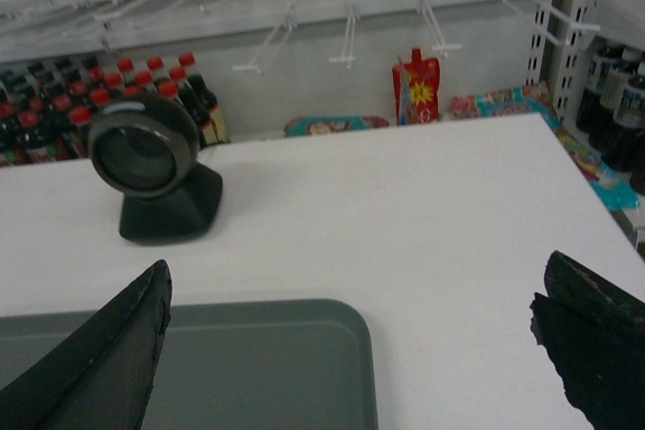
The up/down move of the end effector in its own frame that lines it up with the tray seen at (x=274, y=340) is 20 centimetres down.
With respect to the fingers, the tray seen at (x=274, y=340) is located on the left.
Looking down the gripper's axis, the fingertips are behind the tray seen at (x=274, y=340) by 14 centimetres.
